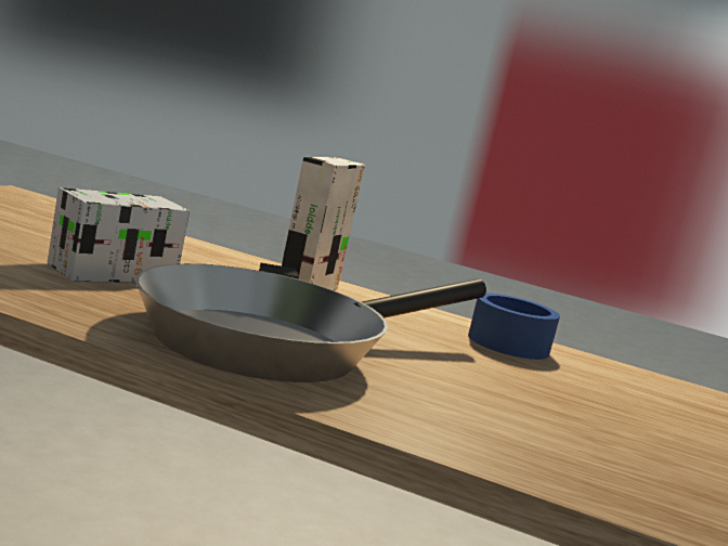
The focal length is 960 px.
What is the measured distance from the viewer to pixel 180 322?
803 millimetres

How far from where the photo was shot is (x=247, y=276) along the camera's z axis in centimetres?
100.7

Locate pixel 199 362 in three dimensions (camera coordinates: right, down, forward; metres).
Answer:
(-0.142, 0.077, 0.820)

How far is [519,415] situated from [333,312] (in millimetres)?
223

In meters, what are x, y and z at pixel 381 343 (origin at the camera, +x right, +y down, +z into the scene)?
(0.019, 0.075, 1.009)

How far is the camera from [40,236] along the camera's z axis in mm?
1142

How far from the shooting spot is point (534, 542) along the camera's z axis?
2.235 metres

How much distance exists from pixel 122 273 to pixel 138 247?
0.032 metres

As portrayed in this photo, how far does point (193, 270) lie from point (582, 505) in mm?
463

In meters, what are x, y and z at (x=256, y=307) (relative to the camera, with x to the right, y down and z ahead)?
(-0.113, 0.036, 1.000)

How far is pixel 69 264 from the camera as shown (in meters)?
0.985

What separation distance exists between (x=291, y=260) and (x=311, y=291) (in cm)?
13.5

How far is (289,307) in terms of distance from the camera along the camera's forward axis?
3.288 feet

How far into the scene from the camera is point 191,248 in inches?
49.59

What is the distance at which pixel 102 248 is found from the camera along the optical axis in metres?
0.992

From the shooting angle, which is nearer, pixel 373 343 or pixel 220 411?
pixel 220 411

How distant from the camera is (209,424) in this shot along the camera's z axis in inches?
97.74

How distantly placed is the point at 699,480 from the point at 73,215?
2.132ft

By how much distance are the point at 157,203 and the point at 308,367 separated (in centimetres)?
33.1
